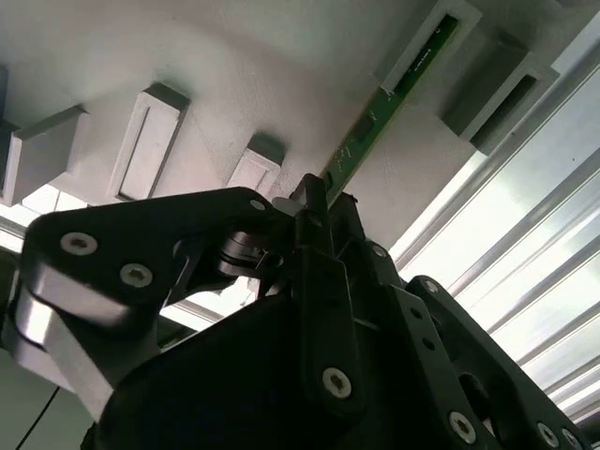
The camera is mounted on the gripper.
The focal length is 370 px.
### Relative to the camera, is the grey tray at (x=235, y=76) nearer than the surface at (x=198, y=337)? Write 1 for yes and 0 for no.
0

### Tell me if the surface at (x=190, y=267) is farther away than the surface at (x=165, y=392). Write 1 for yes and 0 for no.
1

### How much distance separates the camera from the surface at (x=200, y=84)?
About 15.6 cm

### How far does the camera sit from the surface at (x=97, y=383)?
About 6.4 cm

### How far away from the viewer does the surface at (x=564, y=45) sit?
About 14.2 cm

### Say the depth of the surface at (x=422, y=384).
About 7.1 cm

